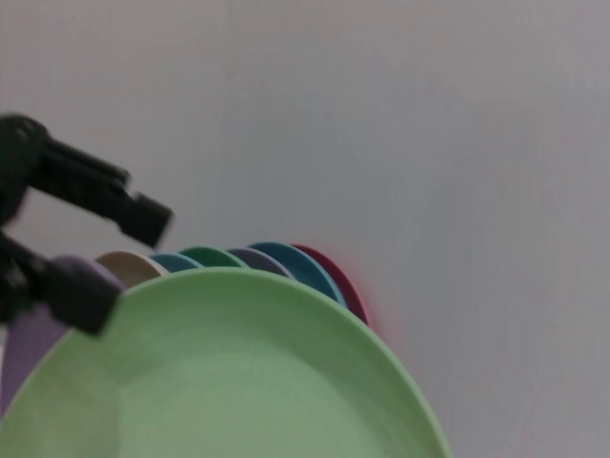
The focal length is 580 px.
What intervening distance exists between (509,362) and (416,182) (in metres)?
0.153

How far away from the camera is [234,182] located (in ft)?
1.968

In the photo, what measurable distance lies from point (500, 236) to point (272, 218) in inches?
8.99

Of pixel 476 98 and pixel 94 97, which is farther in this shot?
pixel 94 97

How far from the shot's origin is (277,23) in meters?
0.563

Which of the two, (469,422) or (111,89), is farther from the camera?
(111,89)

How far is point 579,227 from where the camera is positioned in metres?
0.389

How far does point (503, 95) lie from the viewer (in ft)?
1.379

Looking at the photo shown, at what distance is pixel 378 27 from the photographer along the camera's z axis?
0.488 meters

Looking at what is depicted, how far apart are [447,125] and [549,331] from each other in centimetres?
16.8

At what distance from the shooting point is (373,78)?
0.492 m

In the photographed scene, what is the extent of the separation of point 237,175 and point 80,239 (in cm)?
25.3

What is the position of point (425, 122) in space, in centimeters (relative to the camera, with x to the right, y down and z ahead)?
(9.1, -8.6, 46.0)

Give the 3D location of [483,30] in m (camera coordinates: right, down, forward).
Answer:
(0.127, -0.148, 0.429)

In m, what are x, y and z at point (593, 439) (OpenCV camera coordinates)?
(0.186, 0.138, 0.384)

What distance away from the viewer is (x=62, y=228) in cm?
73.0

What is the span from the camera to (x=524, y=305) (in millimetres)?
412

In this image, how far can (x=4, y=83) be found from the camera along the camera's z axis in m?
0.792

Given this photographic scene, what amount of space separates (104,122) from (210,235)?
21.5 cm

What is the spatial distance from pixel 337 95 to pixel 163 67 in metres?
0.251

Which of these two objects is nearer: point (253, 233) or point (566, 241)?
point (566, 241)
